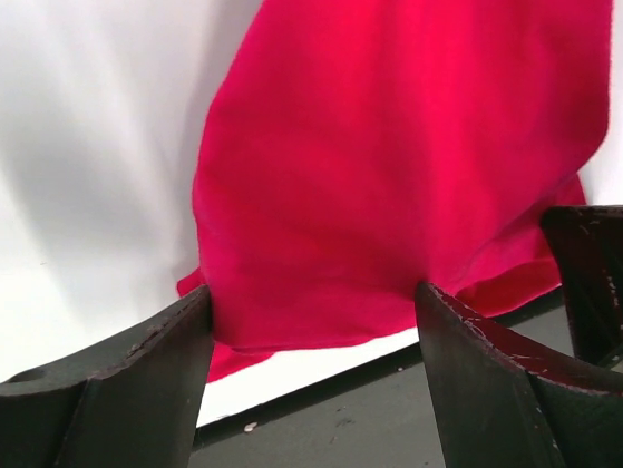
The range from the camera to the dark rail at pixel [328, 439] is 20.4cm.
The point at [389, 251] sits 15.0cm from the camera.
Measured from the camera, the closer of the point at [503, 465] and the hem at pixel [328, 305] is the point at [503, 465].
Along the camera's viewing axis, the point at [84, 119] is 14.0cm out.
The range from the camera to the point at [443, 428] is 11.7cm.
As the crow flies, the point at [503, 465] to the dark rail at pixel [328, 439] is 14.1cm.
